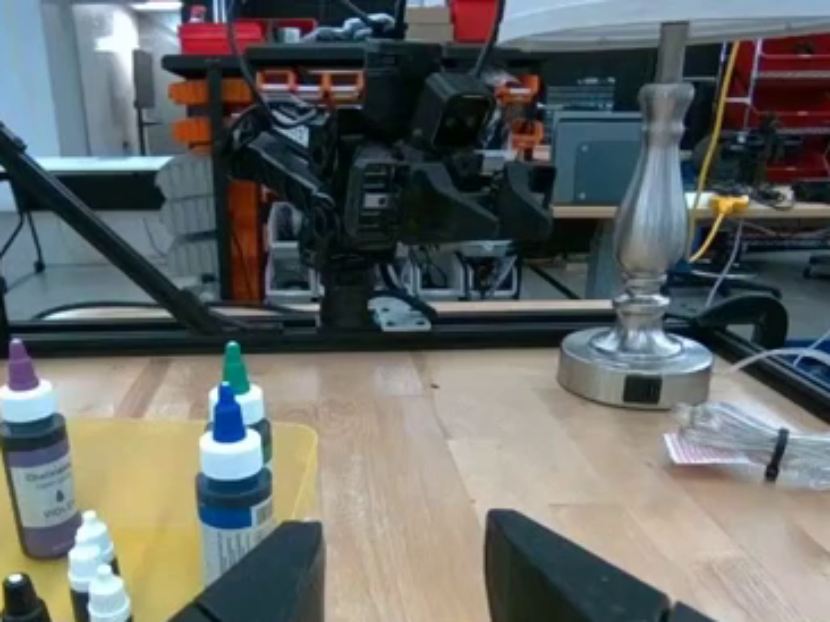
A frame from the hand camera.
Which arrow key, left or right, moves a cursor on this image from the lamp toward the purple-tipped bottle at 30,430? left
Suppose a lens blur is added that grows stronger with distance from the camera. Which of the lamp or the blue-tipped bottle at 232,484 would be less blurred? the blue-tipped bottle
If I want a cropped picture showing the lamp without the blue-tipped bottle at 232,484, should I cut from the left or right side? left
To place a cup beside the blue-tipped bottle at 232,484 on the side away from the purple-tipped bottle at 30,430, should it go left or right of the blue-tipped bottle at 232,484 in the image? right
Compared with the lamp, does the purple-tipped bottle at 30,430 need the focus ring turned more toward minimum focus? yes
